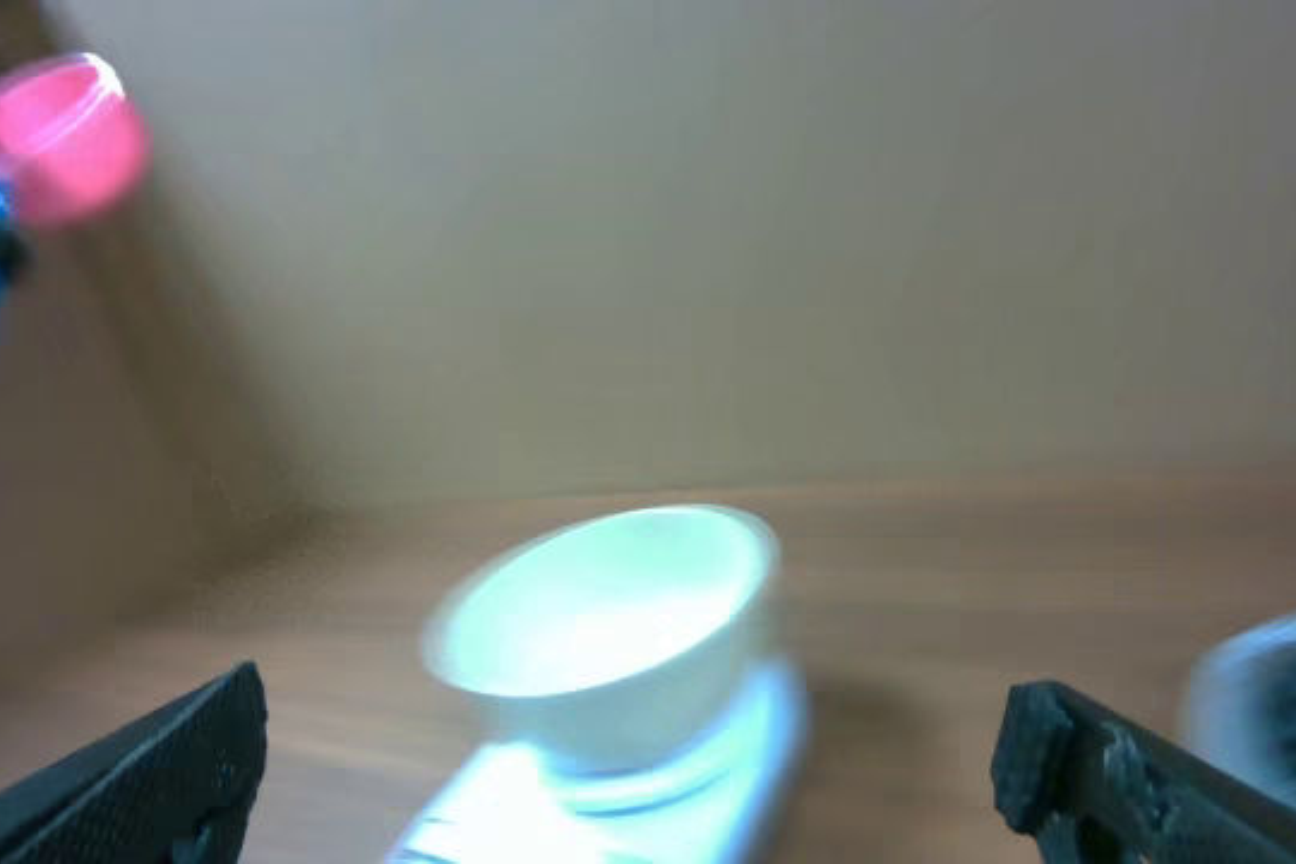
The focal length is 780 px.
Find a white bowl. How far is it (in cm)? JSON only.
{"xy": [596, 639], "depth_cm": 45.3}
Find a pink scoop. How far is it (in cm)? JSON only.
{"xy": [54, 140], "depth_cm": 29.1}
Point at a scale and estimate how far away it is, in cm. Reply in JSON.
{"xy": [682, 812], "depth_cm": 34.1}
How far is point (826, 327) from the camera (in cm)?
63.3
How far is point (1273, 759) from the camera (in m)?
0.22
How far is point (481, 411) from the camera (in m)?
0.86
